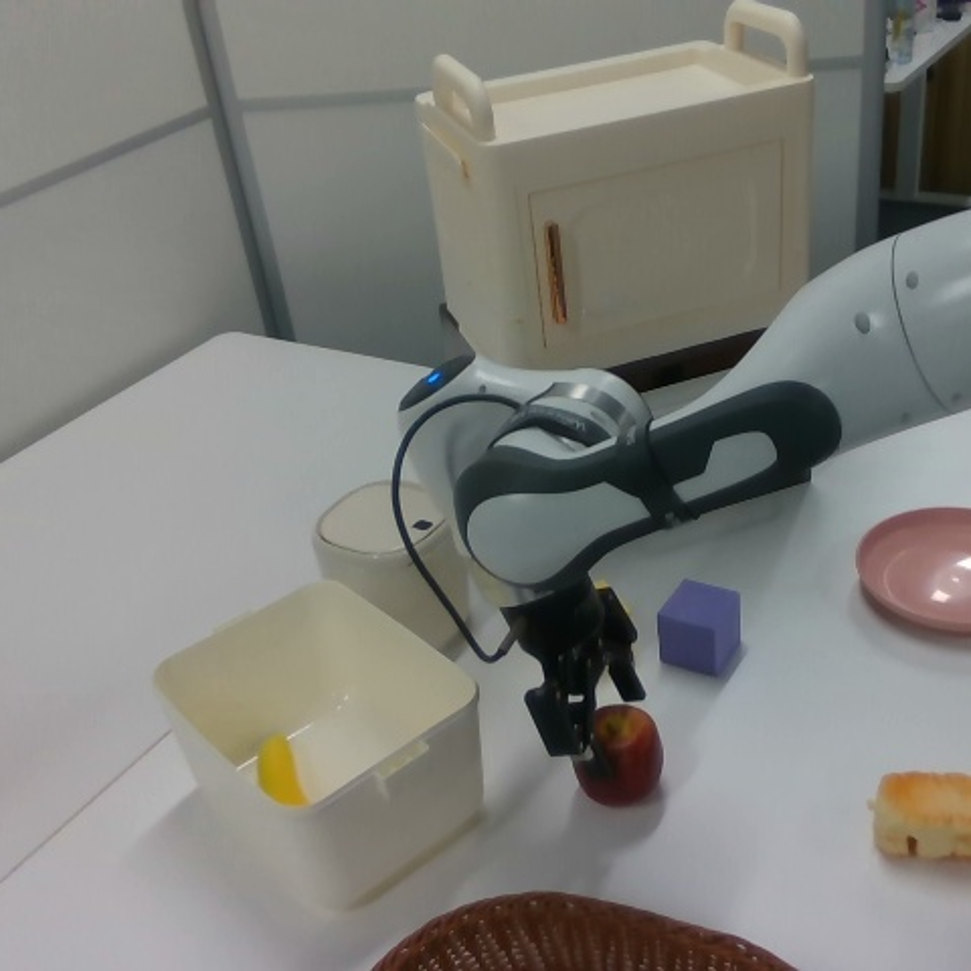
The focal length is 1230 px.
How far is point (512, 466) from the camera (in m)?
0.76
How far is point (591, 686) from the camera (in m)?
0.96
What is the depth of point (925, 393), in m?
0.69
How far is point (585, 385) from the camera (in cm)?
83.9
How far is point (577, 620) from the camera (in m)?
0.93
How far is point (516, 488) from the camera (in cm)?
75.5
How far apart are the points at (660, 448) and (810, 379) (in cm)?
9.4
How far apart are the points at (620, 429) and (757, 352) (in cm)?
13.8
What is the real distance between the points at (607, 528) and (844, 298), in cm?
19.5
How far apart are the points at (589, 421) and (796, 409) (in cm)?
16.5
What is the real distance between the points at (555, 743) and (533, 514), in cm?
26.8
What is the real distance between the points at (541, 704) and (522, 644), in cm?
5.0
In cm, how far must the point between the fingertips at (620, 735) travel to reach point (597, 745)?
5.8
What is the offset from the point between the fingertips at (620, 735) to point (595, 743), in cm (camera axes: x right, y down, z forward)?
-2.1, -0.5, -5.6
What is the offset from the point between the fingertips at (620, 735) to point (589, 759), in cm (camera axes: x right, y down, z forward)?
-2.6, 0.8, -5.4
